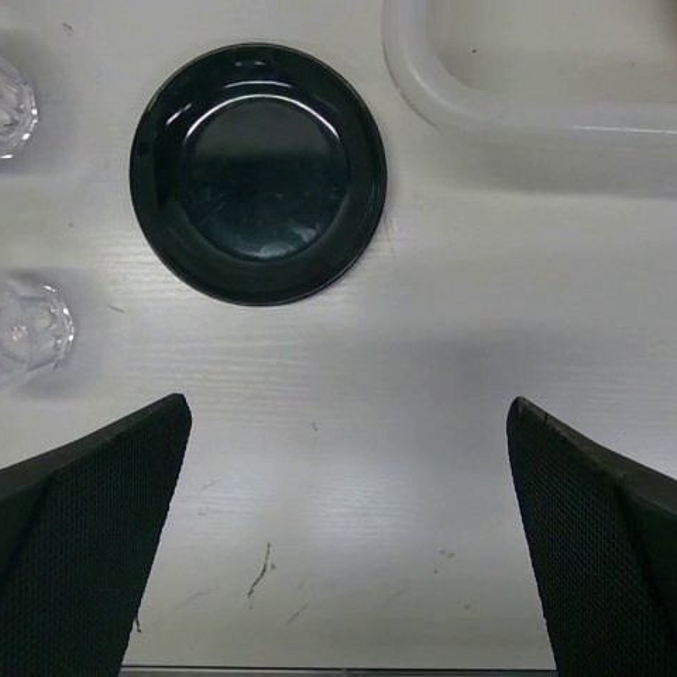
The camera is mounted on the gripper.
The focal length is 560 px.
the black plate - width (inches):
5.9
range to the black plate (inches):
13.1
